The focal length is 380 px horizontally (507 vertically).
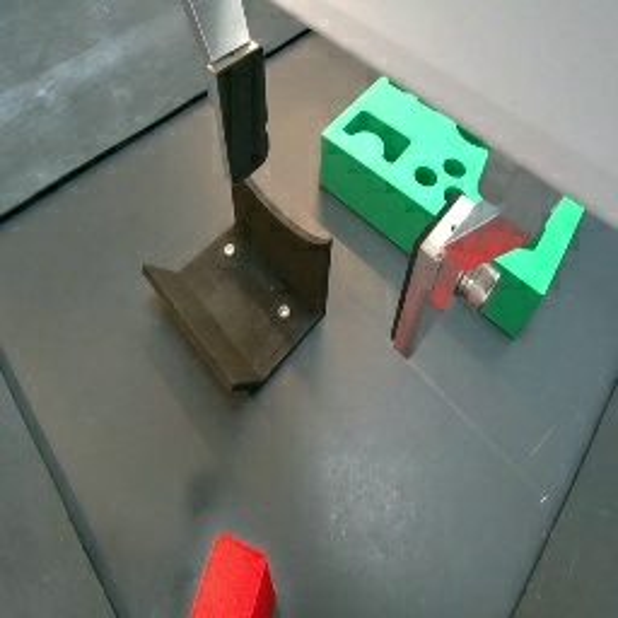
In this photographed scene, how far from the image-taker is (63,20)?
40.7cm

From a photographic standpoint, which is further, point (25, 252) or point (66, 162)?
point (66, 162)

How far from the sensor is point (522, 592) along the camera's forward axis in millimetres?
248

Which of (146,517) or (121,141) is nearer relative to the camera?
(146,517)

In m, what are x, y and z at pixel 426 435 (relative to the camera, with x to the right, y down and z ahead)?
(0.097, 0.075, 0.295)

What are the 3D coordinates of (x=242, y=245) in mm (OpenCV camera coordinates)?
(-58, -47, 367)

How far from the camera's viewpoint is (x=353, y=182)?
38.1cm

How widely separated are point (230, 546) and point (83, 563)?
138 mm

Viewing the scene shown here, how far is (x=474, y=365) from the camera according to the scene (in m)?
0.322

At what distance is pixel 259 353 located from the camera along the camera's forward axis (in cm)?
31.7

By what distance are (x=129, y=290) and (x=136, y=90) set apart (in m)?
0.205

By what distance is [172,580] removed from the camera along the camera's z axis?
249 mm

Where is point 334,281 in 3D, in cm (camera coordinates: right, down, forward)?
(3.1, -2.0, 36.0)

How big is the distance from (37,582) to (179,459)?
0.317ft

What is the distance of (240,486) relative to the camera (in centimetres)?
27.6

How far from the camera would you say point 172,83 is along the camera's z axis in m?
0.461

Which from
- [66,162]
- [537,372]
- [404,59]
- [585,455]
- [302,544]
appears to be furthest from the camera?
[66,162]

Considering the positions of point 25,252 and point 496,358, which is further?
point 25,252

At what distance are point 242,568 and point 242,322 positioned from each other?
0.186 metres

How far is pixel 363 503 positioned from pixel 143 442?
170mm

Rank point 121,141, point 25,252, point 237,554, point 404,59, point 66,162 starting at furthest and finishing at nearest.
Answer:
1. point 121,141
2. point 66,162
3. point 25,252
4. point 237,554
5. point 404,59

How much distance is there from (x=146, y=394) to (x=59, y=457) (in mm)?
69

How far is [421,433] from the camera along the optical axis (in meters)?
0.296
